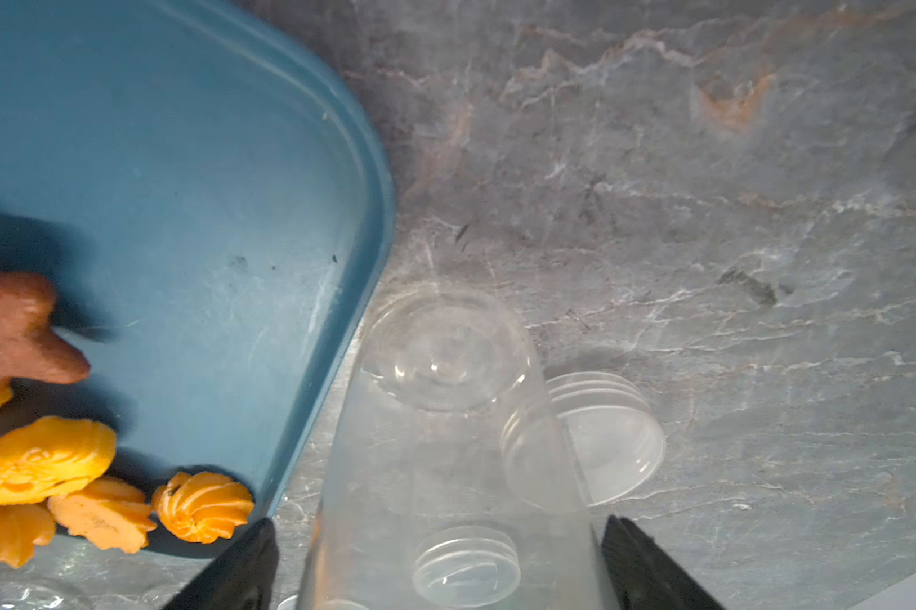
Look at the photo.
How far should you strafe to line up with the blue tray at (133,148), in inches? 3.1 left
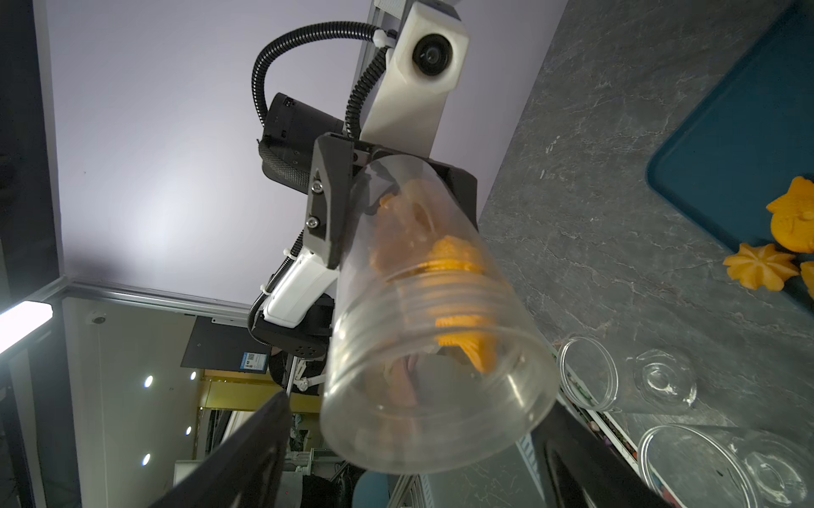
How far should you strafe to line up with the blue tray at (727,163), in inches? 13.2 right
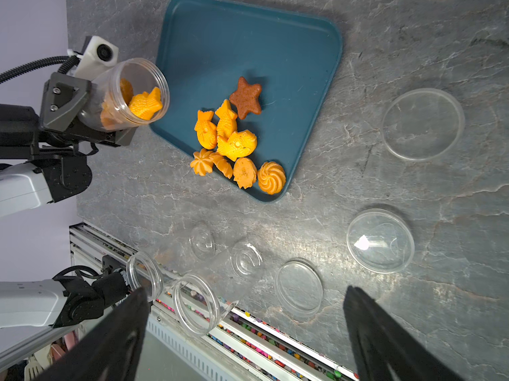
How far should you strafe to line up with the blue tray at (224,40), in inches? 1.4 left
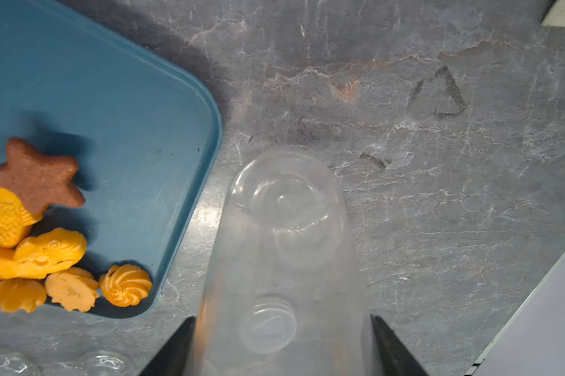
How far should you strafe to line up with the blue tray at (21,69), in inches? 6.3 left
